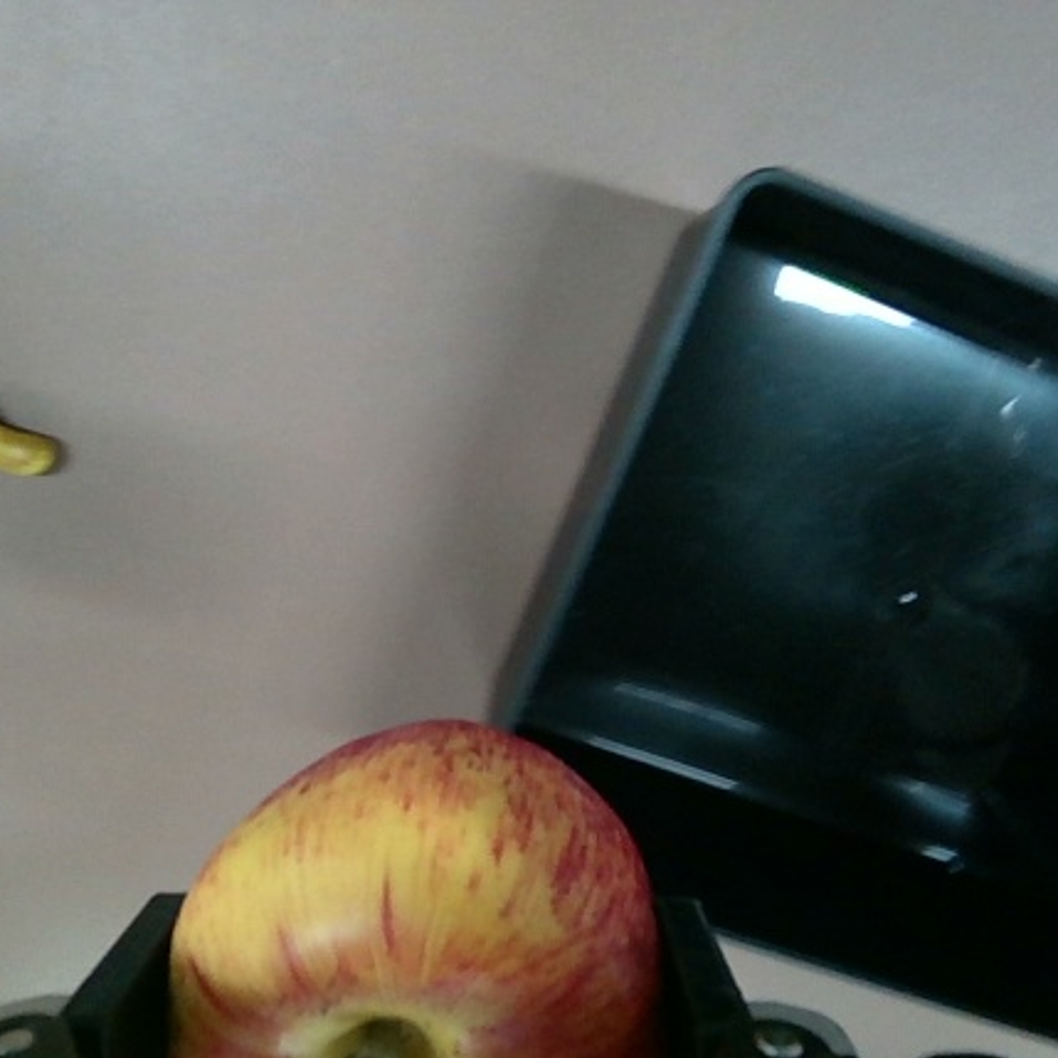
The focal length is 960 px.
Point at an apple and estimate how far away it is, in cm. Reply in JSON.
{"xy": [413, 950], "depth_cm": 11.4}
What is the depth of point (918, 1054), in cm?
50.9
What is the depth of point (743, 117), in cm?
34.3
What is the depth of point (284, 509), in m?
0.40
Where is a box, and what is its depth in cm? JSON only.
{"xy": [889, 635], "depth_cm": 41.3}
